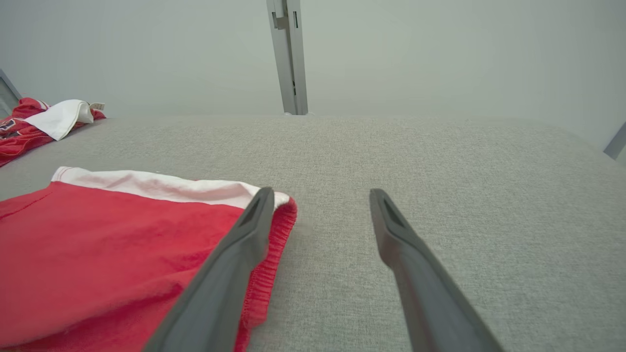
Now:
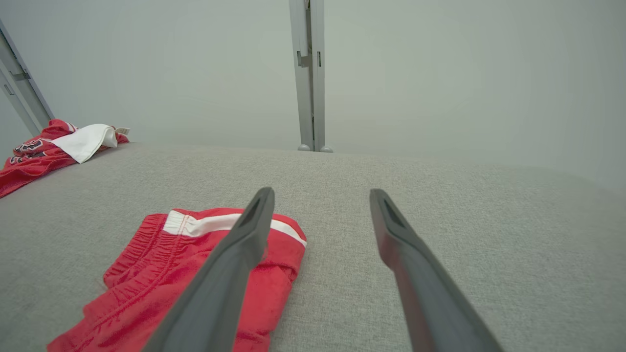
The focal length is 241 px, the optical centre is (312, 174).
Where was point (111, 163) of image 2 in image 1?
[89, 138]
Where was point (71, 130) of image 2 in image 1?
[43, 108]
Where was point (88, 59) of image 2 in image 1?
[53, 35]
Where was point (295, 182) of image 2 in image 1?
[275, 142]
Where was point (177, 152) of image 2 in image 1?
[156, 122]
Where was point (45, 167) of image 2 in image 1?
[21, 146]
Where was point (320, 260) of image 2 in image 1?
[301, 207]
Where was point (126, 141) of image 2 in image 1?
[102, 117]
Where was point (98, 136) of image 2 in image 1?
[72, 112]
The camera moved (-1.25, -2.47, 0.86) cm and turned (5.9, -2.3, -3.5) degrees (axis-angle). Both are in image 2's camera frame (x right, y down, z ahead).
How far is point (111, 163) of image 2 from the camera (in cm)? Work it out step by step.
In image 1: (89, 138)
Lens distortion: too large to triangulate
Depth by eye ≈ 42.4 cm
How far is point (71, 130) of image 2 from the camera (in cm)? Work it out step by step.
In image 1: (43, 108)
Lens distortion: too large to triangulate
Depth by eye ≈ 47.3 cm
